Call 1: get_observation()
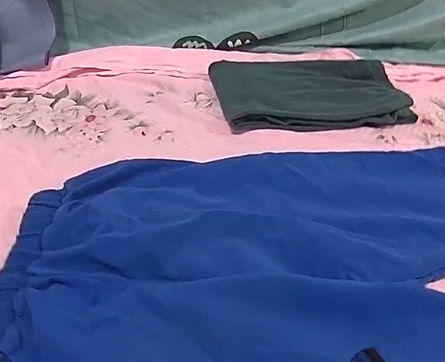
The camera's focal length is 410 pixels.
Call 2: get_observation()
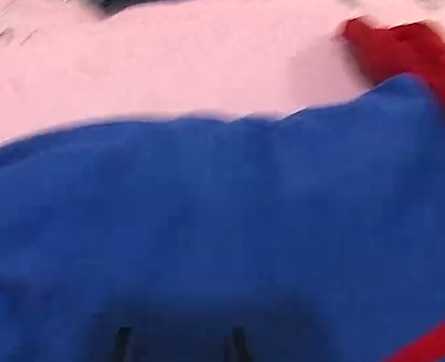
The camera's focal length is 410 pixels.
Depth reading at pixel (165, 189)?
0.180 m
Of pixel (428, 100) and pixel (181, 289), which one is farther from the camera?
pixel (428, 100)
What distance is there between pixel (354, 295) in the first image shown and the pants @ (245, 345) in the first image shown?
0.075 m
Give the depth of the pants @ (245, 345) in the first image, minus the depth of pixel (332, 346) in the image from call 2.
0.063 m
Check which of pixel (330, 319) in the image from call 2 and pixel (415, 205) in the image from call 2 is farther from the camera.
pixel (415, 205) in the image from call 2
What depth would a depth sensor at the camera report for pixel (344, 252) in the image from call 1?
0.281 m
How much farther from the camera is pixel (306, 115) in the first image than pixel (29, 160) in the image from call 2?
0.295 m
